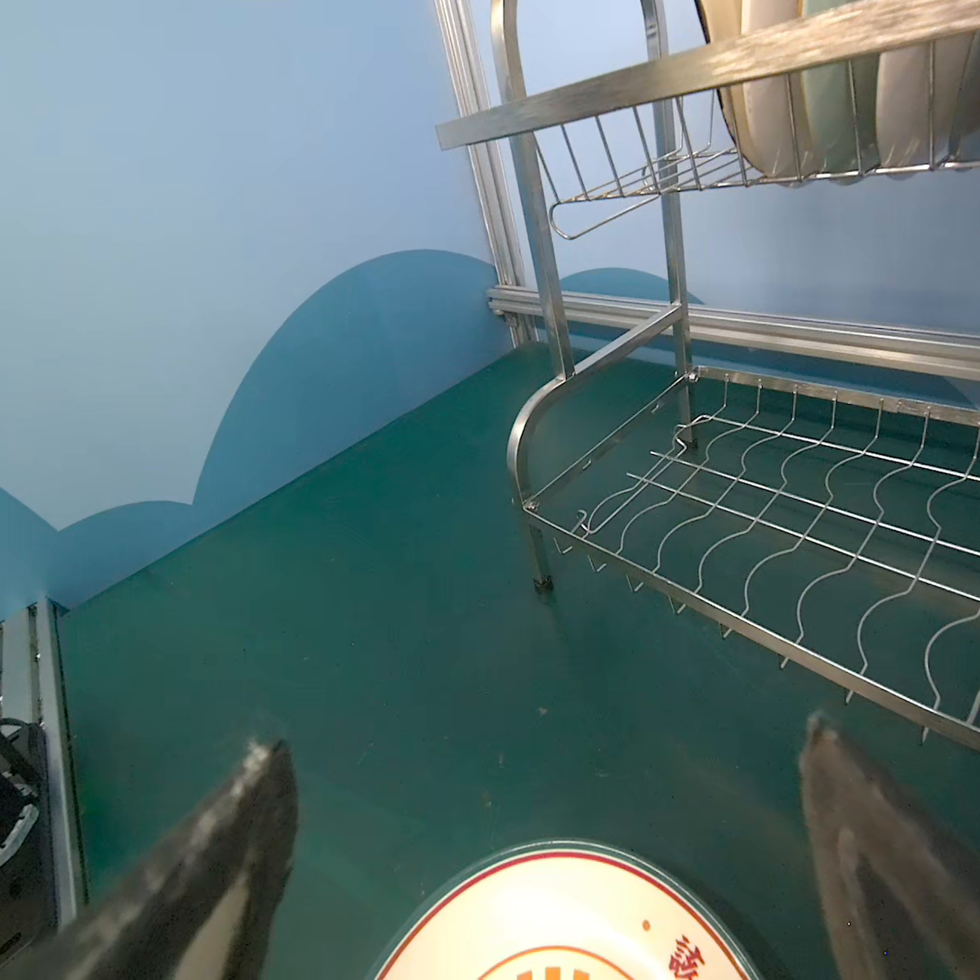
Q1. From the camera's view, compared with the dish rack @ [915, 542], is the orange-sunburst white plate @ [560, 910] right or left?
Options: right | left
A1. left

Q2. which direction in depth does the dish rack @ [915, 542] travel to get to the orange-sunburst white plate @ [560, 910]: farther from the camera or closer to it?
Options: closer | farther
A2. closer

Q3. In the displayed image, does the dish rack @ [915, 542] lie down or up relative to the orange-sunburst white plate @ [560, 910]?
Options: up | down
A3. up

